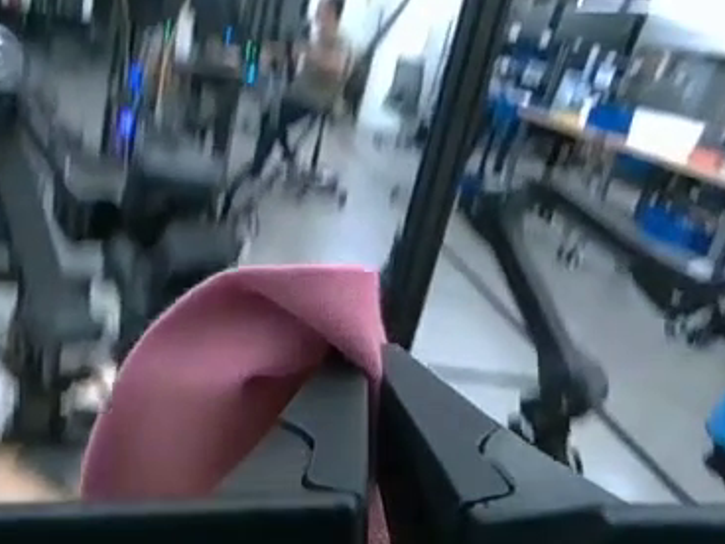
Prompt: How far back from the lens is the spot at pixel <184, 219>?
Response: 46.9 centimeters.

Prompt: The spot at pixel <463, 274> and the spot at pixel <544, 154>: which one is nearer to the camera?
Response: The spot at pixel <463, 274>.

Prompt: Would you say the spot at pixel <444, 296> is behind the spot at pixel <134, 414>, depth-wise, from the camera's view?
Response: Yep.

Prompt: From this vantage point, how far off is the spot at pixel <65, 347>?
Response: 60.7 centimeters.

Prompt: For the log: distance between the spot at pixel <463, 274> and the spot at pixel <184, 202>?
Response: 390.2 centimeters.

